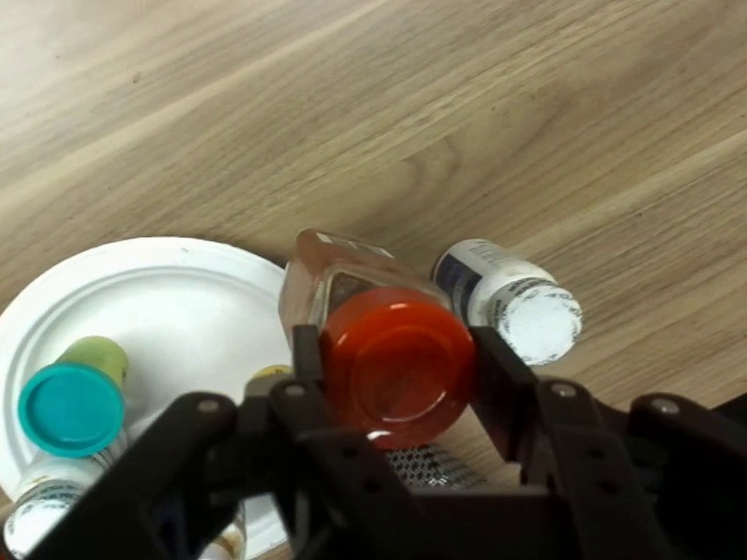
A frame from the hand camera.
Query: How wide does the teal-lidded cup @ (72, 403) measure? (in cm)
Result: Just about 6.1 centimetres.
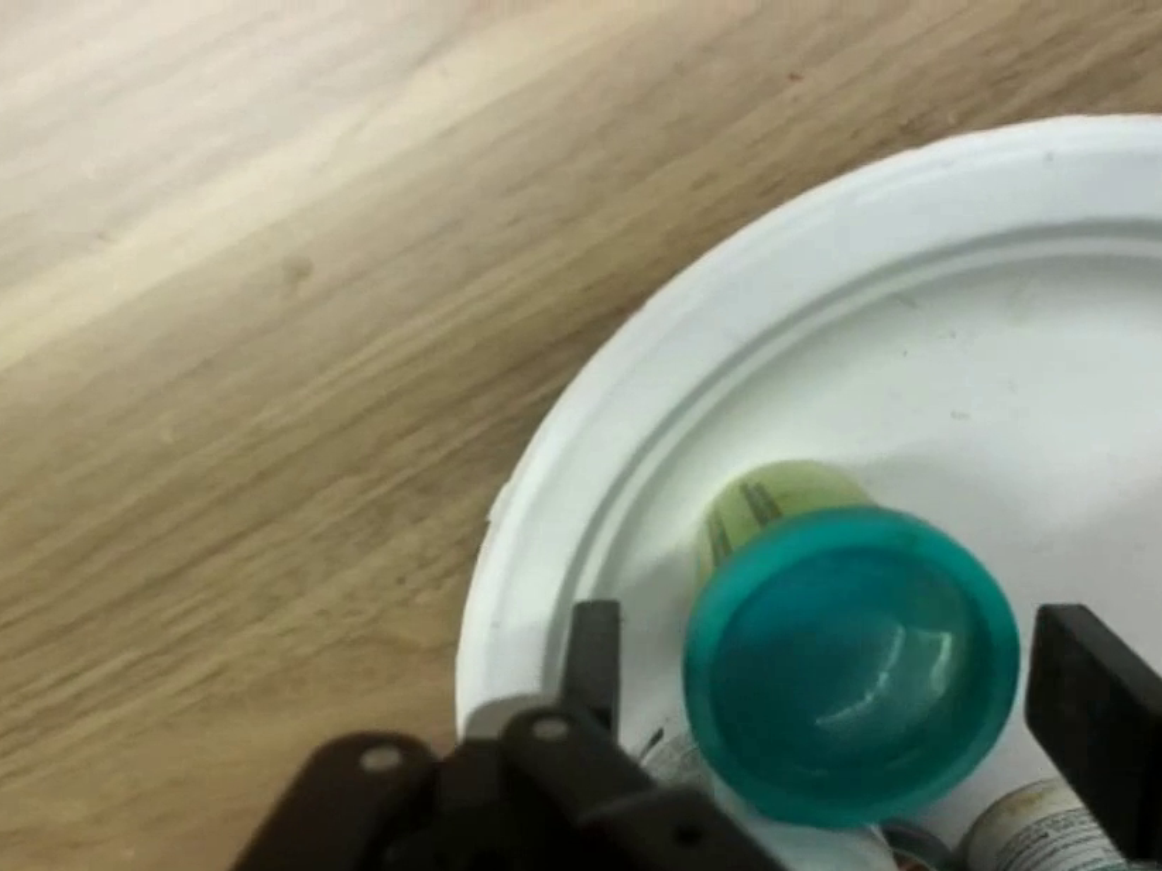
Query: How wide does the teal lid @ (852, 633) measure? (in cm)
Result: Just about 5.0 centimetres.
